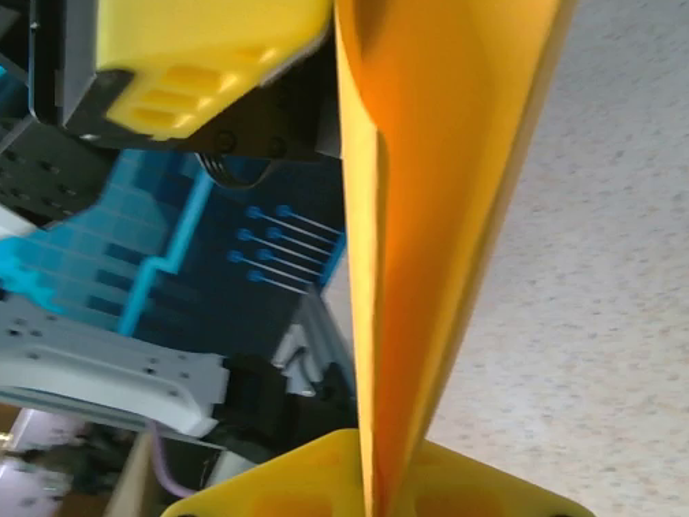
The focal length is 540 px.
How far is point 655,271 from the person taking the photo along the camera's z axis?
0.963 feet

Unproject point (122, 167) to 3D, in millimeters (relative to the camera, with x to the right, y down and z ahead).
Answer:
(-295, -121, 721)

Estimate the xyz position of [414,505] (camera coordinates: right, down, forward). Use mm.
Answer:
(9, 31, 66)

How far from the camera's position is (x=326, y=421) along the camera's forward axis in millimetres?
528

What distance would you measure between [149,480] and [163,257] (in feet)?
3.516

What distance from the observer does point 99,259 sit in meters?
0.744

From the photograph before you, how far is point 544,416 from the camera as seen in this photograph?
1.084 feet

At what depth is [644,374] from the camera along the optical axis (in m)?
0.279

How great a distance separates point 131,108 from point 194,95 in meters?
0.014

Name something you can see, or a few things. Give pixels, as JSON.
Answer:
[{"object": "paper", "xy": [434, 133]}]

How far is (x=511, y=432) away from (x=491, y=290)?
0.381 ft

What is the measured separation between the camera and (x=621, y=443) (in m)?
0.277

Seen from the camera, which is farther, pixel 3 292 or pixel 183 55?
pixel 3 292

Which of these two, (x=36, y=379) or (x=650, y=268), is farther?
(x=36, y=379)

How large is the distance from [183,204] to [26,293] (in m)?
0.233

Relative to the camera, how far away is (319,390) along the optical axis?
629 mm

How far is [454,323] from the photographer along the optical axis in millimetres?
55
